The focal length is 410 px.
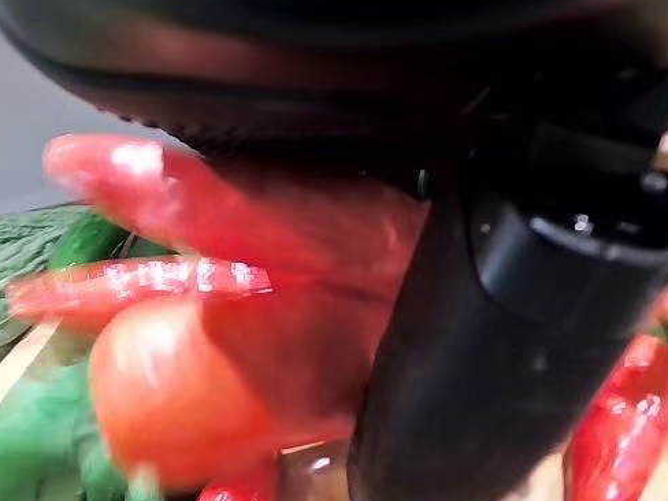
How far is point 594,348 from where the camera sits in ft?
0.173

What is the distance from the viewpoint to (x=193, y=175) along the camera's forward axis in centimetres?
7.8

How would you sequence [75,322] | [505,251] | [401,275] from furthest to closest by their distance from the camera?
[75,322] → [401,275] → [505,251]

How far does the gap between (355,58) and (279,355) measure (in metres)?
0.053

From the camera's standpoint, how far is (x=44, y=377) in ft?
0.452

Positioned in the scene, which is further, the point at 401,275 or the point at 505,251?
the point at 401,275

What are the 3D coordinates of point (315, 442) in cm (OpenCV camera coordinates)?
(-0.4, 4.2, 8.8)

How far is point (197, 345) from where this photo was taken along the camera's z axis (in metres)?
0.081

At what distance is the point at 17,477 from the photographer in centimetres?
10.5

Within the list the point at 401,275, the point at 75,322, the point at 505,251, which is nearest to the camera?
the point at 505,251

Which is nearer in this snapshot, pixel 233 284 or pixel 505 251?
pixel 505 251

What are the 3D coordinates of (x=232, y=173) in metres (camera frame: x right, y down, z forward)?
(-0.017, -0.013, 0.075)

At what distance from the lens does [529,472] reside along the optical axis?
6.8cm

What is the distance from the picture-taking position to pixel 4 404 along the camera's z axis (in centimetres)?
12.4

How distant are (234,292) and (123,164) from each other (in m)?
0.032

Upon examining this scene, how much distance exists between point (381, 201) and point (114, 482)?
0.109 m

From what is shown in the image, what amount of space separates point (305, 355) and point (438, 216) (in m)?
0.038

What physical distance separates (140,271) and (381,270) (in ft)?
0.176

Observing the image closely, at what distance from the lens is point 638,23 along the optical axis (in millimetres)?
44

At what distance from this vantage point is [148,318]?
83 mm

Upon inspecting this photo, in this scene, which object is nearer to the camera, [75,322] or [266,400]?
[266,400]

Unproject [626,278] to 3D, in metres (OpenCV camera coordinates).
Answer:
(0.035, 0.003, 0.048)
